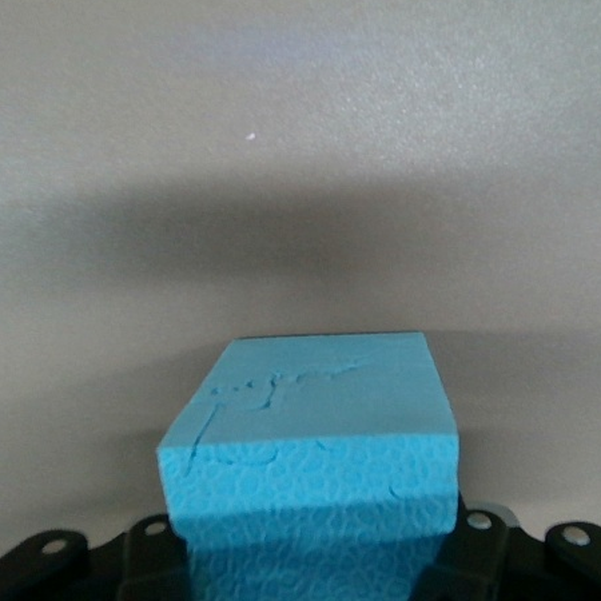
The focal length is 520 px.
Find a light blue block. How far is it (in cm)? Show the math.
Location: (313, 441)
Endpoints: (158, 450), (457, 438)
Apparent size = sqrt((457 - 158)**2 + (450 - 438)**2) = 299 px
True size ~ 5.7 cm
Distance = focal length * true size / apparent size = 520 * 5.7 / 299 = 9.9 cm
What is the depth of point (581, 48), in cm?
14.0
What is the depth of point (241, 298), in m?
0.155
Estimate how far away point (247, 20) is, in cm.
13.8
